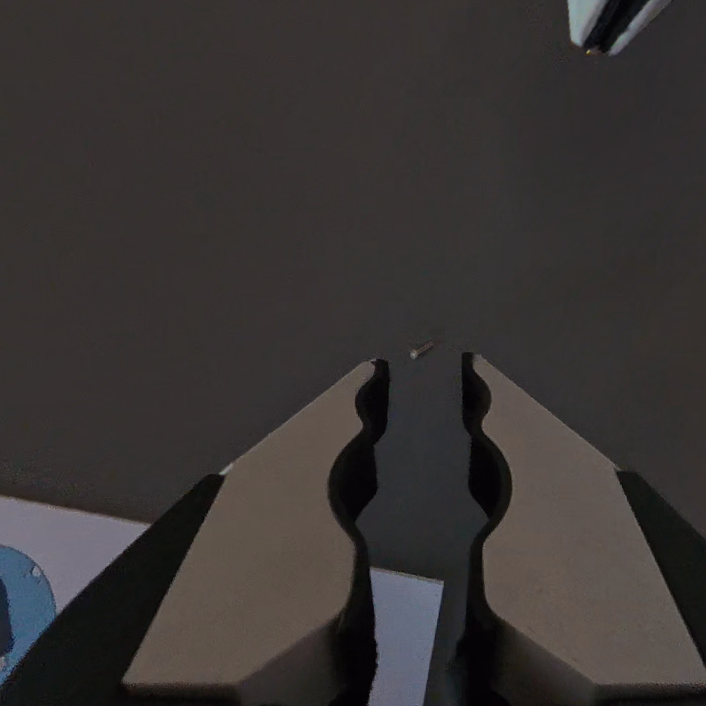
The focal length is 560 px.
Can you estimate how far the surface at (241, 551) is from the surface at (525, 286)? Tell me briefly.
~4.8 inches

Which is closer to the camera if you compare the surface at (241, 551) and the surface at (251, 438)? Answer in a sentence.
The surface at (241, 551) sits closer.

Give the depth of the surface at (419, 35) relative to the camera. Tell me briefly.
Roughly 7.7 inches.

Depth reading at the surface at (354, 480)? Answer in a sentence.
It's 3.9 inches away.

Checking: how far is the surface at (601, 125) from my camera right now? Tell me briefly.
Approximately 7.1 inches.

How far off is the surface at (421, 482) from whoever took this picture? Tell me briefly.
6.2 inches.

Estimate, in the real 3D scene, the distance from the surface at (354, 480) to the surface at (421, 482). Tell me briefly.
Best guess: 2.5 inches.

